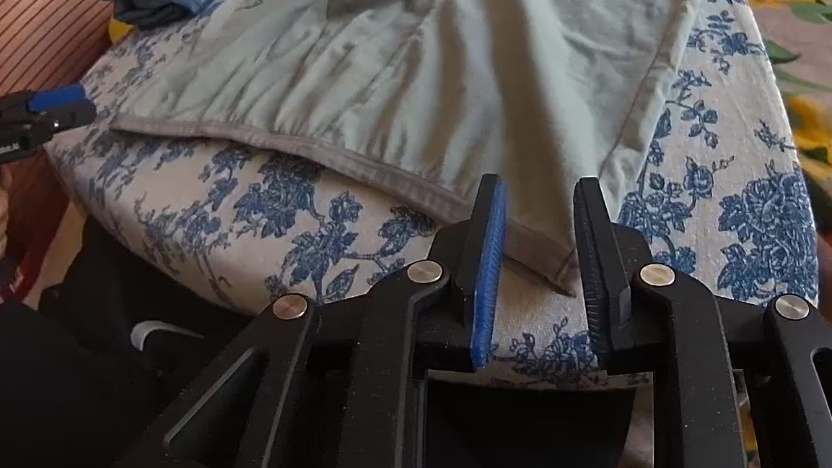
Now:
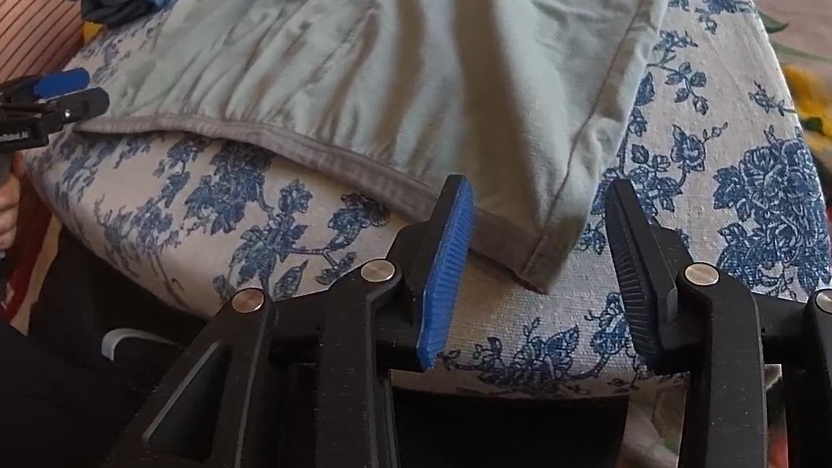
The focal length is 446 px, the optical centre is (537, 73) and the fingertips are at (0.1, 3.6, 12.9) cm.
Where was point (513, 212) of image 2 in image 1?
[548, 227]
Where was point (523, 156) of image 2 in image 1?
[557, 180]
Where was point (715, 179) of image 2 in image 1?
[720, 205]
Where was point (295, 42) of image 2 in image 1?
[340, 62]
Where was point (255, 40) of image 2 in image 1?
[300, 56]
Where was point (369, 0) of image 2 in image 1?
[410, 26]
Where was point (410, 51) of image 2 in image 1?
[453, 78]
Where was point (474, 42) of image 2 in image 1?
[511, 73]
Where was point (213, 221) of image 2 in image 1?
[264, 226]
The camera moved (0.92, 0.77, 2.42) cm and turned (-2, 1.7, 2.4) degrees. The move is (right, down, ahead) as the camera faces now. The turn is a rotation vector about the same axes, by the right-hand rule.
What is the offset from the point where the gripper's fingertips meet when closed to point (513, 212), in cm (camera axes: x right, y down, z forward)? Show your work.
Same point in image 1: (548, 227)
Lens distortion: small
With the camera's turn undone = (548, 227) rotated by (2, -1.7, -2.4) degrees = (541, 209)
Shift in x = 541 - 513 = 28 px
Pixels from centre = 541 - 537 = 4 px
Depth = (focal length * move right - pixels from centre * move ahead) / shift = (446 * 0.92 - 4 * 2.42) / 28 = (410.32 - 9.68) / 28 = 400.64 / 28 = 14.3 cm
Right of the camera = (x - centre x) * depth / focal length = (513 - 537) * 14.3 / 446 = -0.8 cm
Down from the camera = (y - centre y) * depth / focal length = (212 - 73) * 14.3 / 446 = 4.5 cm
From the fingertips = (right, down, depth) - fingertips = (-0.8, 4.5, 14.3) - (0.1, 3.6, 12.9) = (-0.9, 0.9, 1.4) cm
Would the fingertips close on that exact spot? maybe
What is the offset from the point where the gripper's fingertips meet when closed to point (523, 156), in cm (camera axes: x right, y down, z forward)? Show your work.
Same point in image 1: (557, 180)
Lens distortion: small
With the camera's turn undone = (557, 180) rotated by (2, -1.7, -2.4) degrees = (548, 163)
Shift in x = 548 - 523 = 25 px
Pixels from centre = 548 - 537 = 11 px
Depth = (focal length * move right - pixels from centre * move ahead) / shift = (446 * 0.92 - 11 * 2.42) / 25 = (410.32 - 26.62) / 25 = 383.7 / 25 = 15.3 cm
Right of the camera = (x - centre x) * depth / focal length = (523 - 537) * 15.3 / 446 = -0.5 cm
Down from the camera = (y - centre y) * depth / focal length = (156 - 73) * 15.3 / 446 = 2.8 cm
From the fingertips = (right, down, depth) - fingertips = (-0.5, 2.8, 15.3) - (0.1, 3.6, 12.9) = (-0.6, -0.8, 2.4) cm
Would the fingertips close on that exact spot? no
